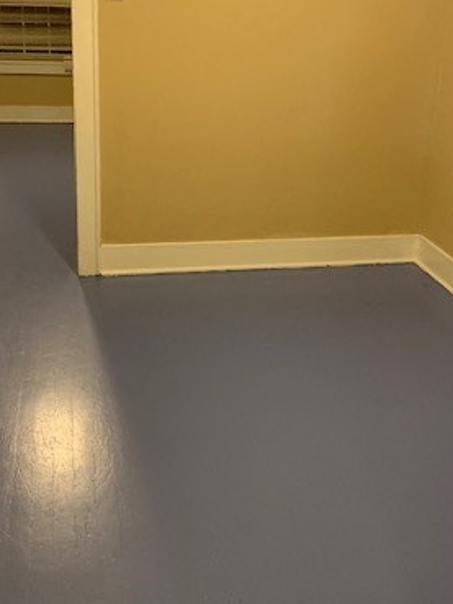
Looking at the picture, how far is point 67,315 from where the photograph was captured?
10.2 ft

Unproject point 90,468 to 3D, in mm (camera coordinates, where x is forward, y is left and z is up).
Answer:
(2167, 384, -469)

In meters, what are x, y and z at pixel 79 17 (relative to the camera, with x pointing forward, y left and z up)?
(3.05, 0.61, 1.18)

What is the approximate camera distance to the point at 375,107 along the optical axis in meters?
3.51

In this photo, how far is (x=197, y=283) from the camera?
11.4 feet

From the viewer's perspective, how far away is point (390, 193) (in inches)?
146

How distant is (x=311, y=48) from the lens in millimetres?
3333

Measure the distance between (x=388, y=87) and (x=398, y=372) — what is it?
4.69 feet

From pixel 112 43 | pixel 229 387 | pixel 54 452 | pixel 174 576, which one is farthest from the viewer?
pixel 112 43

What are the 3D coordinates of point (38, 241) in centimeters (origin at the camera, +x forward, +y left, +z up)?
(390, 98, 32)

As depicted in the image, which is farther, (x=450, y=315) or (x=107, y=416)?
(x=450, y=315)

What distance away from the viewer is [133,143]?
333cm

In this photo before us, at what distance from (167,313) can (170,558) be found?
1422 millimetres

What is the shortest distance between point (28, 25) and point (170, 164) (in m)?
3.92

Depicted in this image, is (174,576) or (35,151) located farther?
(35,151)

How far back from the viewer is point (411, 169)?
368 centimetres

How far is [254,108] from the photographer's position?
3382 millimetres

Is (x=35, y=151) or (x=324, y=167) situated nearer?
(x=324, y=167)

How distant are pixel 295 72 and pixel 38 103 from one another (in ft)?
13.0

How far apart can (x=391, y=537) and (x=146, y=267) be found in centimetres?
191

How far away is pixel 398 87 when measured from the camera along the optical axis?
350cm

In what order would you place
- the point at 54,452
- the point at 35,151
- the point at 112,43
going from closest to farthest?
1. the point at 54,452
2. the point at 112,43
3. the point at 35,151

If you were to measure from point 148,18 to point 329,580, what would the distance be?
234 centimetres
